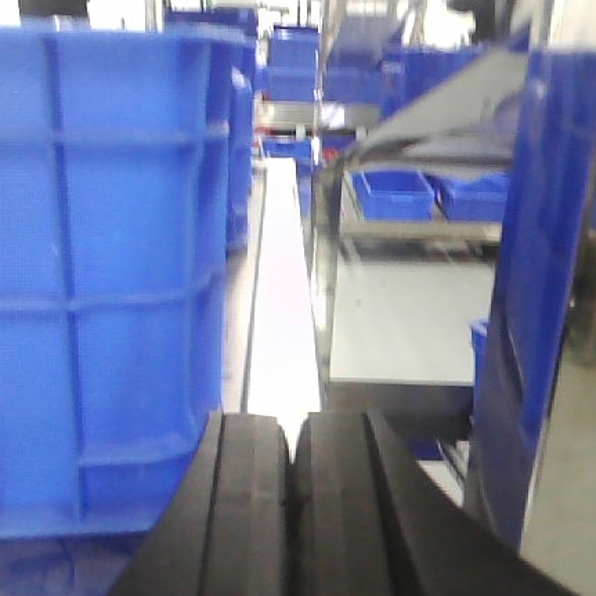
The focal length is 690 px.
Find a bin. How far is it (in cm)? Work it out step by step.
Position in the image: (42, 275)
Edge pixels: (49, 26), (49, 535)
Span in pixels = 535 − 26 = 509 px
Real span ≈ 15.4 cm
Depth = focal length × real span / span in pixels = 690 × 15.4 / 509 = 20.9 cm
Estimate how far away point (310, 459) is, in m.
0.097
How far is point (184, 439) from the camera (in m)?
0.229
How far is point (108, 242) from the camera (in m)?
0.203
